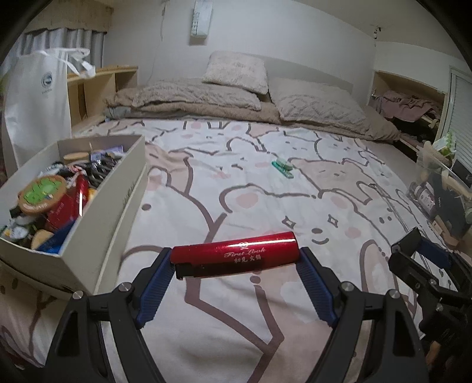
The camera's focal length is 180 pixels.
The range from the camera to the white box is 5.0 inches.
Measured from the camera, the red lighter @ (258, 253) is 4.1 inches away.
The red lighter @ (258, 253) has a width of 0.8 inches.
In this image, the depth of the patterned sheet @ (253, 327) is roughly 6.5 inches.
